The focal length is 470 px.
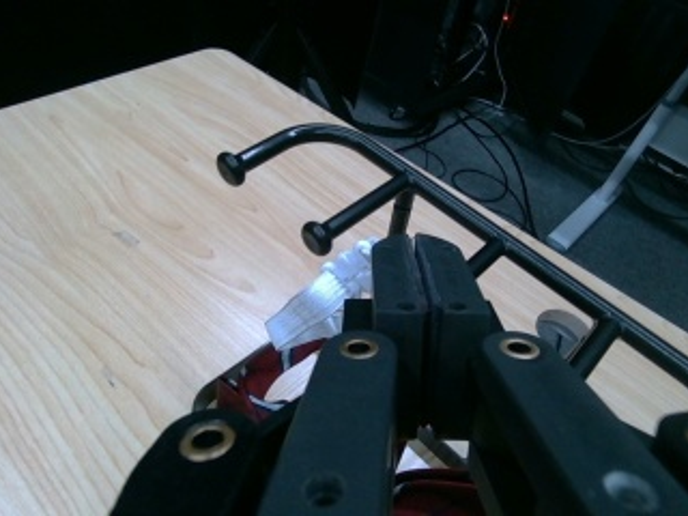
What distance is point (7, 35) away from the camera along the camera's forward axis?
0.88 meters

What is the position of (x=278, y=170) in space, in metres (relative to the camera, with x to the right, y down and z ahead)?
(-0.064, -0.087, 0.469)

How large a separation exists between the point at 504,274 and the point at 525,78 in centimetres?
149.3

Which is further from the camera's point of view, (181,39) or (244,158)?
(181,39)

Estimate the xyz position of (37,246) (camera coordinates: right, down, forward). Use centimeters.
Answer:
(-23.9, -0.9, 37.8)

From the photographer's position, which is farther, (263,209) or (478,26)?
(478,26)

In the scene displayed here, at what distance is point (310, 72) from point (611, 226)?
110.5cm

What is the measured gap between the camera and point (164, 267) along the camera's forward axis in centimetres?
37.5

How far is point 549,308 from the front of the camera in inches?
15.35

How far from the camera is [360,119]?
5.504 feet

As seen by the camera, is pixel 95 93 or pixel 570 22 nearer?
pixel 95 93

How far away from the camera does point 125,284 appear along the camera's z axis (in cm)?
36.1

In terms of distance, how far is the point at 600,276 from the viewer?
4.323ft

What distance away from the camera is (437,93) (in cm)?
168.1

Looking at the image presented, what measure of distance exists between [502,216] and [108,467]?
136.4 centimetres

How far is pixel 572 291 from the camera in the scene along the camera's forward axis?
0.15 m

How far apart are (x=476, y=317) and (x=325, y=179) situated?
403 millimetres
